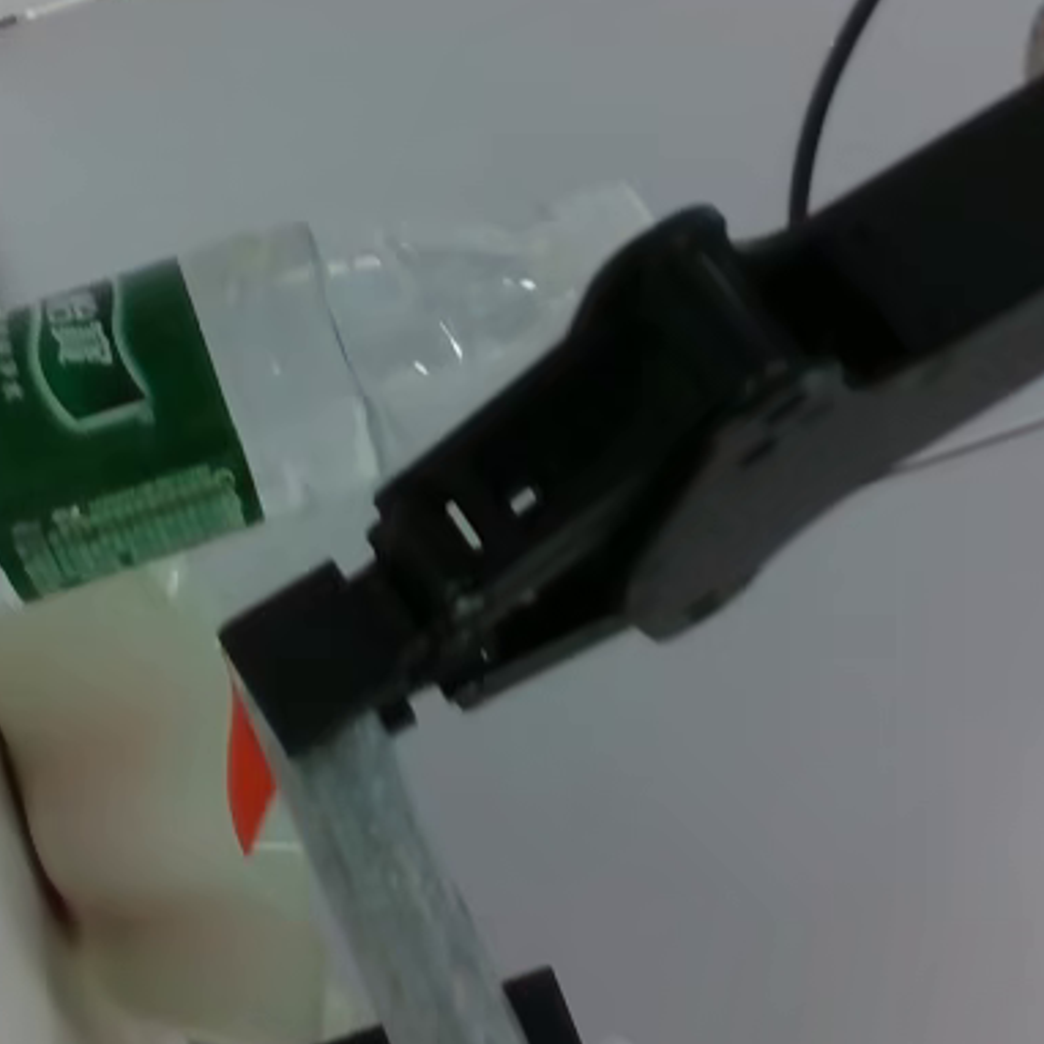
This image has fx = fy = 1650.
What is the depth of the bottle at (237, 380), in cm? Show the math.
True span: about 5.8 cm
Edges: (196, 252), (281, 518)
Apparent span = sqrt((281 - 196)^2 + (518 - 252)^2) = 279 px
Depth = focal length * true span / apparent span = 1650 * 5.8 / 279 = 34.3 cm
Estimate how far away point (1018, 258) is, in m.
0.20
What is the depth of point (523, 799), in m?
0.65
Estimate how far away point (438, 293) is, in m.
0.34
